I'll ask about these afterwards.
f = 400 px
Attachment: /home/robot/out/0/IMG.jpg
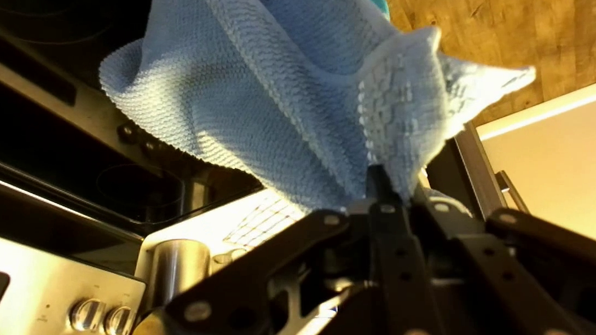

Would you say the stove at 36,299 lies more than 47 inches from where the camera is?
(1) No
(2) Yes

(1)

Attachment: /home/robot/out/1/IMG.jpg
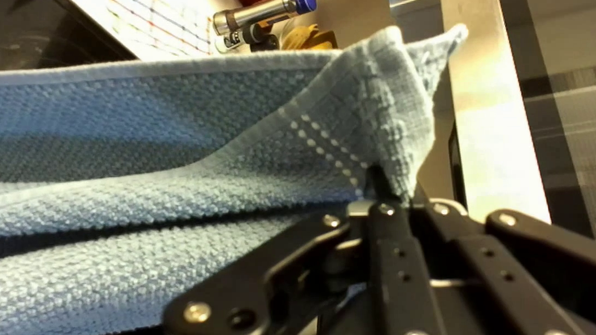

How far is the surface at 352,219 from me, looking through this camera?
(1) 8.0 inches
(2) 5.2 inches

(2)

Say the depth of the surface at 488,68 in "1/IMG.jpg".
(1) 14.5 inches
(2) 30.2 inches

(1)

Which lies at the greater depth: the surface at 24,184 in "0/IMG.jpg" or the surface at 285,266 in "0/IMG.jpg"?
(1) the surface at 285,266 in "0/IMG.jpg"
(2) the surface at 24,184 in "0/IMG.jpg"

(2)

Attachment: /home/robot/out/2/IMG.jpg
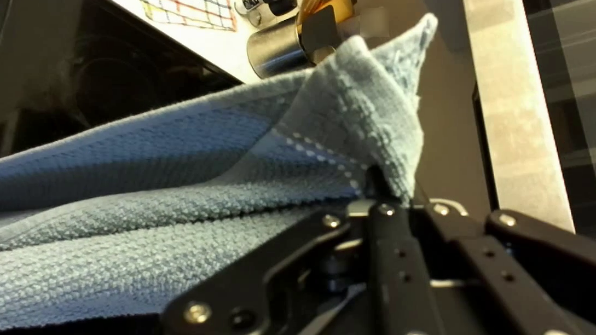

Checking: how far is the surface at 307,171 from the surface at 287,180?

0.4 inches.

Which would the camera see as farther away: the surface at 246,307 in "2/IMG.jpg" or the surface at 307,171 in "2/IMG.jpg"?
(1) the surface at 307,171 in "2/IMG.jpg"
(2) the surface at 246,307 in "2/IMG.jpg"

(1)

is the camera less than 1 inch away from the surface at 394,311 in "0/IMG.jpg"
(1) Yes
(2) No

(2)

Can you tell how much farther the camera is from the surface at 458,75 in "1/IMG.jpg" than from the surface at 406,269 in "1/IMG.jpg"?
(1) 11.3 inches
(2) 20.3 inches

(1)

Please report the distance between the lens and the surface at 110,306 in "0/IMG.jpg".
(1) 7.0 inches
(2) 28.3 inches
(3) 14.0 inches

(2)

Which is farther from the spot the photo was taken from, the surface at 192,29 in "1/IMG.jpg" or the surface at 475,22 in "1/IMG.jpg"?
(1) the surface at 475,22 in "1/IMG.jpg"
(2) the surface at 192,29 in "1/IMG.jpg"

(2)

